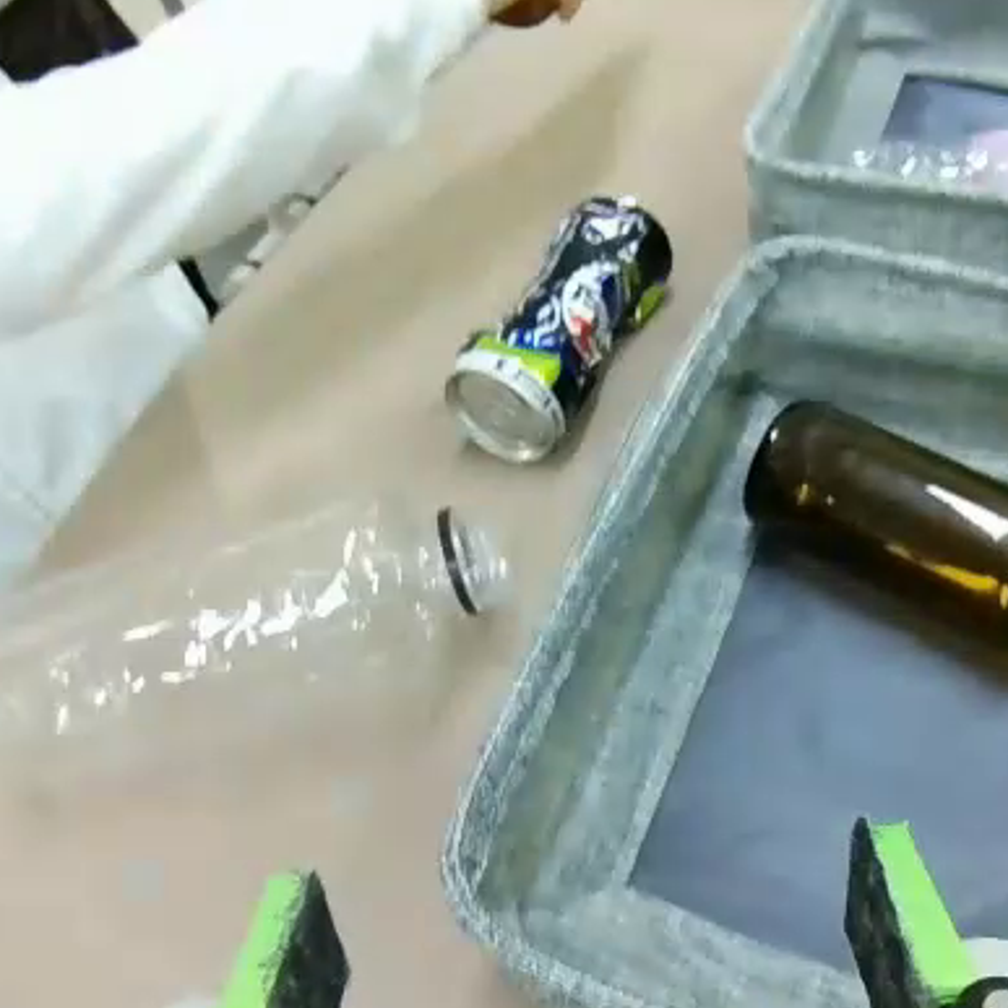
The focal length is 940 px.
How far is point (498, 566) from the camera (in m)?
0.365
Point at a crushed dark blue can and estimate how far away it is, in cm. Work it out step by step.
Location: (563, 326)
Edges: (521, 297), (609, 363)
Size in pixels = sqrt((609 - 521)^2 + (363 - 297)^2) = 110 px
Physical size ≈ 5.0 cm
Distance = focal length * physical size / size in pixels = 940 * 5.0 / 110 = 42.7 cm
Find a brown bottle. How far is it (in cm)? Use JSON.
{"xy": [983, 543], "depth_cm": 30.1}
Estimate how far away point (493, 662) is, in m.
0.374
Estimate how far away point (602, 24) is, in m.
0.634
